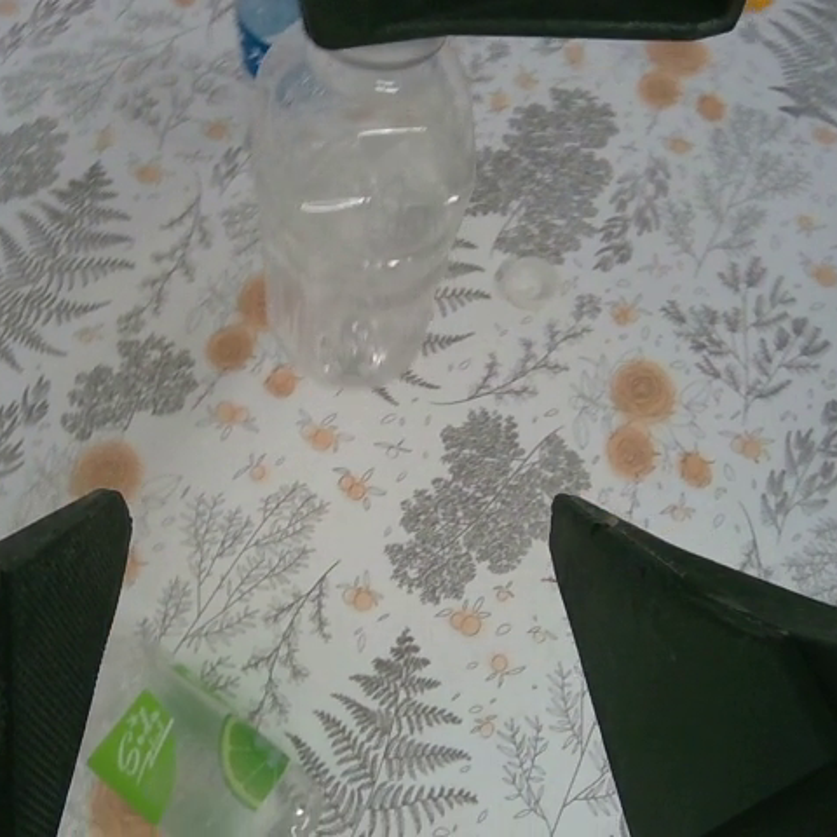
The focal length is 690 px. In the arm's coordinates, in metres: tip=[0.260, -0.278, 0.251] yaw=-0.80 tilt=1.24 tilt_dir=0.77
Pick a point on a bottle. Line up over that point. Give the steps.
Bottle: pixel (175, 754)
Spot straight below the gripper: (341, 612)
Offset right in the image ≈ -0.072 m
Offset up in the image ≈ -0.067 m
Image right, in the arm's axes = (cos(yaw), sin(yaw)) = (cos(-0.80), sin(-0.80)) = (0.697, -0.717)
Image up, in the arm's axes = (-sin(yaw), cos(yaw)) = (0.717, 0.697)
Move = offset right * image right + offset up * image up = -0.072 * (0.697, -0.717) + (-0.067) * (0.717, 0.697) = (-0.098, 0.005) m
New position = tip + move = (0.260, -0.278) + (-0.098, 0.005) = (0.162, -0.273) m
Length of the move = sqrt((-0.098)^2 + 0.005^2) = 0.098 m
Lined up already (within 0.02 m)? 0.098 >= 0.02, so no
